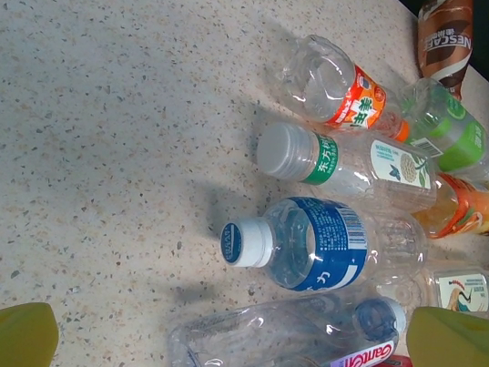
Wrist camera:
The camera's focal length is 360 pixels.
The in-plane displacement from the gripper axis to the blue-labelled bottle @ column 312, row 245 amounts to 49 mm to the right and 52 mm down.
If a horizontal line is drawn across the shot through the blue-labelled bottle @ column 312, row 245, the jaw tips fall below it.
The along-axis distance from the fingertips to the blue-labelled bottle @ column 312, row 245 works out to 110 mm.
